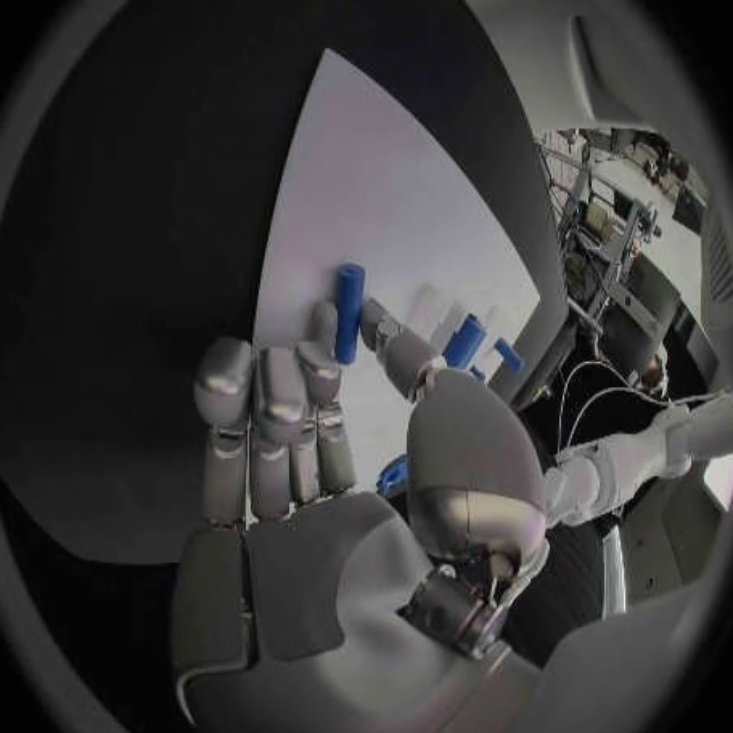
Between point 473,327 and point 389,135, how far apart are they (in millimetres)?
127

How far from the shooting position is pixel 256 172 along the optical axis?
73mm

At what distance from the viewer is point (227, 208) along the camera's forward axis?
7.5 cm

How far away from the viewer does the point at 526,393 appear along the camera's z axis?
1.20 meters

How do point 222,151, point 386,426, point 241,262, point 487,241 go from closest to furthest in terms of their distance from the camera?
point 222,151 → point 241,262 → point 487,241 → point 386,426

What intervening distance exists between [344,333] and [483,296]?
147 mm

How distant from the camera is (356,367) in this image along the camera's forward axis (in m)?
0.16

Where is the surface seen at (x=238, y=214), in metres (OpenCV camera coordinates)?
(-0.058, -0.056, 0.079)

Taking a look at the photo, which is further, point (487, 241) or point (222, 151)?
point (487, 241)

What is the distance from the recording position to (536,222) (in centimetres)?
17.3

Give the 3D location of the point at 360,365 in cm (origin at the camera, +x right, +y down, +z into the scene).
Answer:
(-0.4, -0.1, 16.5)

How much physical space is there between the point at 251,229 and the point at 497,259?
198 mm

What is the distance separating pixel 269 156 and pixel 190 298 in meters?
0.07

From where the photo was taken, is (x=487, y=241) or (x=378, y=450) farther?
(x=378, y=450)

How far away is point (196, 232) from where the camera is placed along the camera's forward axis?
2.88 inches

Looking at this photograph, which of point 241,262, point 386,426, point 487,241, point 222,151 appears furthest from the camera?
point 386,426

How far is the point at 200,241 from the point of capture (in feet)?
0.25

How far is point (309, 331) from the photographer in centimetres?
12.8

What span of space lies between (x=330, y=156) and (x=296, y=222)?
2.9 cm

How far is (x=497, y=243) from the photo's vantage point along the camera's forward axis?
16.0 cm

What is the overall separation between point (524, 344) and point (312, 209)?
0.45m

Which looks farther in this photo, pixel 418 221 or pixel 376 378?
pixel 376 378

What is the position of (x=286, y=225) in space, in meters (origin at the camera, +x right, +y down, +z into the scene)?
(-0.037, -0.053, 0.089)
